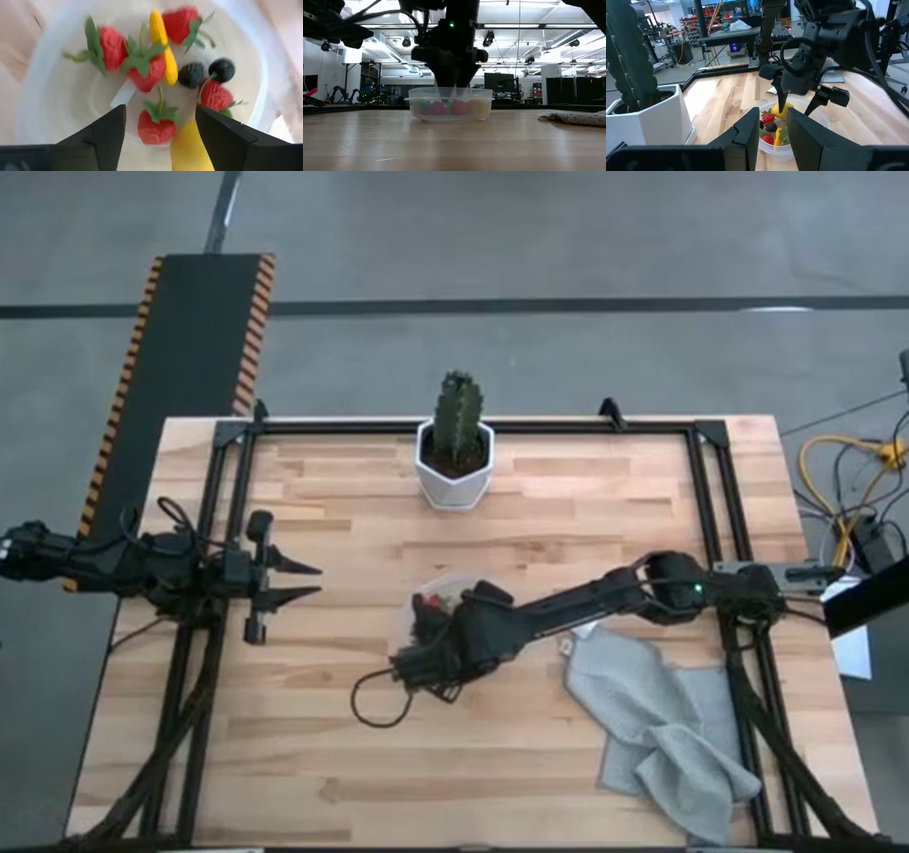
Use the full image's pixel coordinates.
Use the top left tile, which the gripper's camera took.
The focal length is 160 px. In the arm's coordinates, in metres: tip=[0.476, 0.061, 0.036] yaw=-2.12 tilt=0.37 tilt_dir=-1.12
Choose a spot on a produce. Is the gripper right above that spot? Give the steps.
Produce: at (154, 127)
Spot straight below the gripper: (156, 104)
Gap right in the image: about -0.005 m
Gap up in the image: about -0.016 m
Image right, in the arm's axes = (cos(yaw), sin(yaw)) = (cos(-2.12), sin(-2.12)) = (-0.522, -0.853)
Image up, in the arm's axes = (-sin(yaw), cos(yaw)) = (0.853, -0.522)
Move = gap right * image right + gap up * image up = -0.005 * (-0.522, -0.853) + (-0.016) * (0.853, -0.522) = (-0.011, 0.013) m
Goal = tip + move = (0.476, 0.061) + (-0.011, 0.013) = (0.465, 0.074) m
Distance to move = sqrt((-0.011)^2 + 0.013^2) = 0.017 m
Lined up (within 0.02 m)? 0.017 < 0.02, so yes
